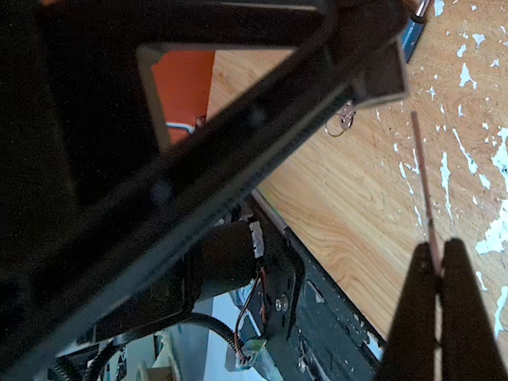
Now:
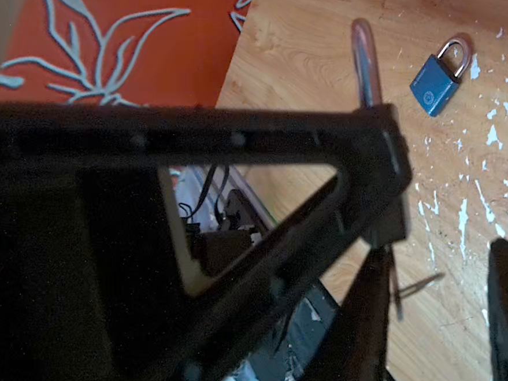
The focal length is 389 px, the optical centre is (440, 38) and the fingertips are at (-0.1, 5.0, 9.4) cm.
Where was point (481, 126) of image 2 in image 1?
[452, 67]
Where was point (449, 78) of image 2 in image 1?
[412, 20]
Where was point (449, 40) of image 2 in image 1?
out of view
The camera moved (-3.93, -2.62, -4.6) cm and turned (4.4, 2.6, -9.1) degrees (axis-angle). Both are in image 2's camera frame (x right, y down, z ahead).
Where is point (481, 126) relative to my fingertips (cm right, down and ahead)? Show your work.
In image 1: (452, 67)
Lens distortion: small
Corrected for the turn = (452, 67) rotated by (-4.4, -2.6, 9.1) degrees = (427, 97)
Shift in x = 427 − 481 = -54 px
Pixels from centre = 427 − 440 = -13 px
Depth = (focal length × move right − pixels from centre × move ahead) / shift = (389 × (-3.93) − (-13) × (-4.6)) / (-54) = (-1528.77 − 59.8) / (-54) = -1588.57 / (-54) = 29.4 cm
Right of the camera ≈ 3.0 cm
Down from the camera ≈ 6.3 cm
Offset = (right, down, depth) − fingertips = (3.0, 6.3, 29.4) − (-0.1, 5.0, 9.4) = (3.1, 1.3, 20.0) cm
Between the fingers? no
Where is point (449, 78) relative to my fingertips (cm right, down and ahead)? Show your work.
In image 1: (412, 20)
Lens distortion: small
Corrected for the turn = (412, 20) rotated by (-4.4, -2.6, 9.1) degrees = (395, 44)
Shift in x = 395 − 449 = -54 px
Pixels from centre = 395 − 440 = -45 px
Depth = (focal length × move right − pixels from centre × move ahead) / shift = (389 × (-3.93) − (-45) × (-4.6)) / (-54) = (-1528.77 − 207) / (-54) = -1735.77 / (-54) = 32.1 cm
Right of the camera = (x − centre x) × depth / focal length = (449 − 440) × 32.1 / 389 = 0.7 cm
Down from the camera = (y − centre y) × depth / focal length = (78 − 38) × 32.1 / 389 = 3.3 cm
Offset = (right, down, depth) − fingertips = (0.7, 3.3, 32.1) − (-0.1, 5.0, 9.4) = (0.8, -1.7, 22.7) cm
Between the fingers? no
